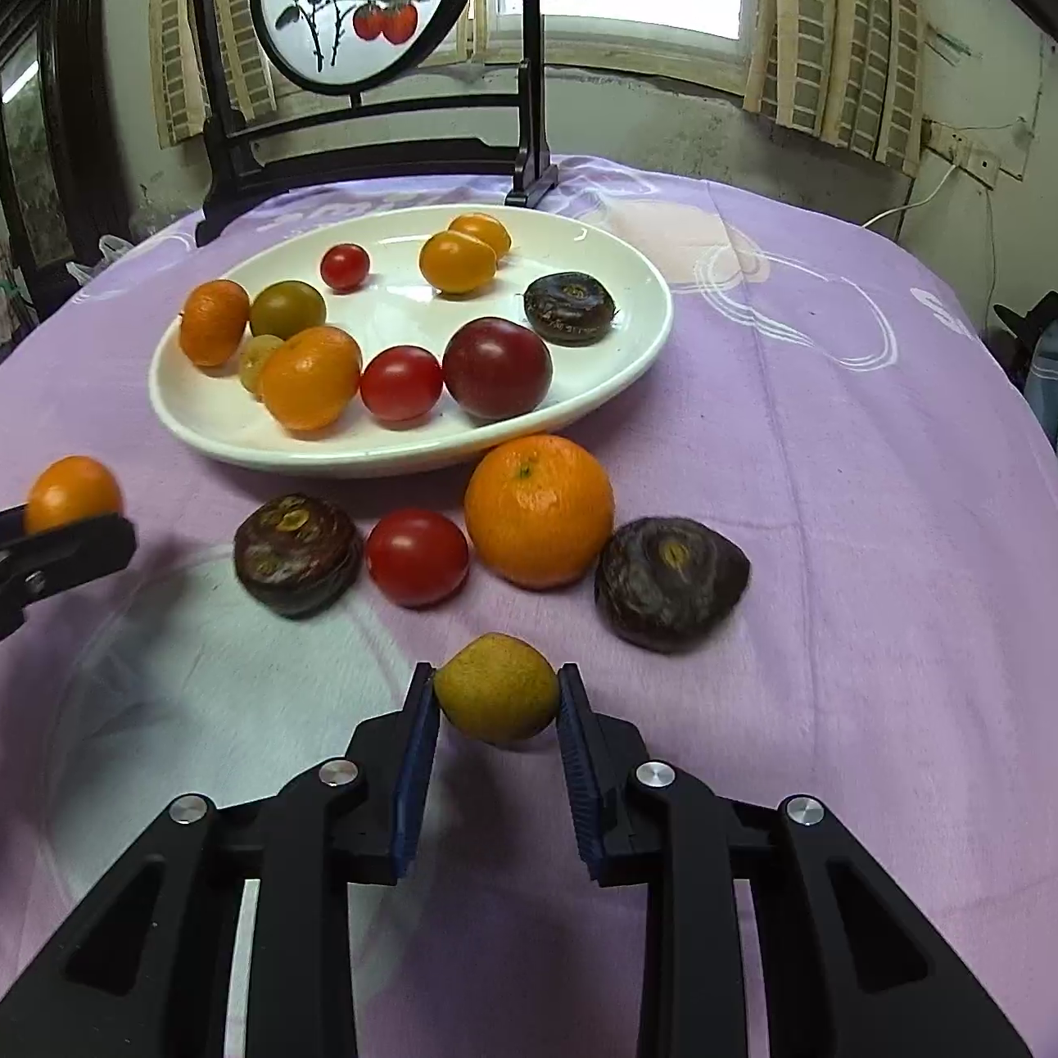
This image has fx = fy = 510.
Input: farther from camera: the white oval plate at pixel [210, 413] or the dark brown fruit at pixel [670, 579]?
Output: white oval plate
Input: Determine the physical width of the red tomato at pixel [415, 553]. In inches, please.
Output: 1.2
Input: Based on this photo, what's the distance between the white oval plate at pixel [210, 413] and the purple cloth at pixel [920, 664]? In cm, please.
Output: 30.8
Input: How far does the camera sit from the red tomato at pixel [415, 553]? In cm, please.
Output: 14.1
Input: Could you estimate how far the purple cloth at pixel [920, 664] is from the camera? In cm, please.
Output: 13.0
